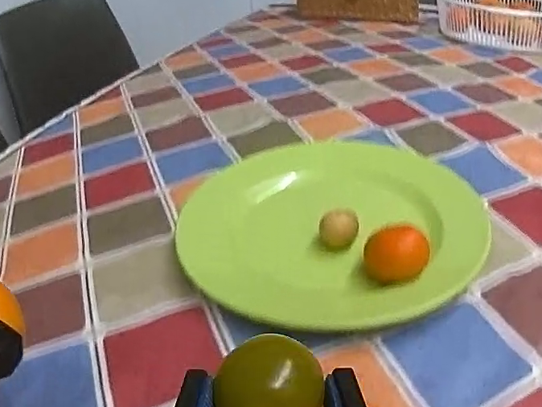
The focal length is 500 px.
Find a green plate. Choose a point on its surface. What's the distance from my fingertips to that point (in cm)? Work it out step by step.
Where the fingertips would meet: pixel (273, 386), depth ~ 12.9 cm
Green plate: pixel (250, 248), depth ~ 34.6 cm
Ahead = object depth - fingertip depth = 34.6 - 12.9 = 21.7 cm
Right of the fingertips ~ -1.4 cm
Down from the fingertips ~ -3.7 cm
Total distance = sqrt(ahead**2 + right**2 + down**2) = sqrt(21.7**2 + (-1.4)**2 + (-3.7)**2) = 22.1 cm
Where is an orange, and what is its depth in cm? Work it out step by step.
Pixel: (397, 252)
Opposite edges: (362, 257), (430, 249)
Apparent span = sqrt((430 - 362)**2 + (257 - 249)**2) = 68 px
Real span ~ 4.1 cm
Depth = focal length * real span / apparent span = 500 * 4.1 / 68 = 30.1 cm
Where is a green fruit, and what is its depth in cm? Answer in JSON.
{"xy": [268, 390], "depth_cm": 11.5}
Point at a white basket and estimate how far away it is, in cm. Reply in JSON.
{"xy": [473, 16], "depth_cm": 74.4}
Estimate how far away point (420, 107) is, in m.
0.54
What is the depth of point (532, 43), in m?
0.74
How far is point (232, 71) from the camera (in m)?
0.70
